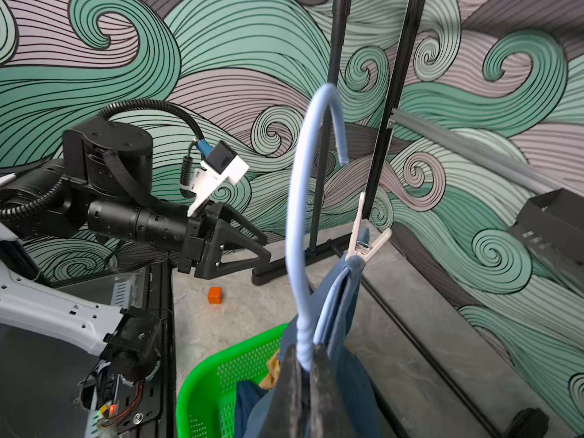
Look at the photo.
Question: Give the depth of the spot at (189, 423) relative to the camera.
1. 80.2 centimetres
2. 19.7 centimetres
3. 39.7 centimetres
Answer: 3

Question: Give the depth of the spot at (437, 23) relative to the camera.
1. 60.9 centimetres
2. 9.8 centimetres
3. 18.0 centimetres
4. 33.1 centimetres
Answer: 1

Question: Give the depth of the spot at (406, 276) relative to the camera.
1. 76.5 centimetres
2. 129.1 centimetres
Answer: 1

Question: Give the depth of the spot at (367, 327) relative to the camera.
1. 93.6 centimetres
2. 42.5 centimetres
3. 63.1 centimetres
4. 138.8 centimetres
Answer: 3

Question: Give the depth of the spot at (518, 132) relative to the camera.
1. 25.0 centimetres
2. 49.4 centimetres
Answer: 2

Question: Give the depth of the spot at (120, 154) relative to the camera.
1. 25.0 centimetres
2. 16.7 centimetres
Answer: 1

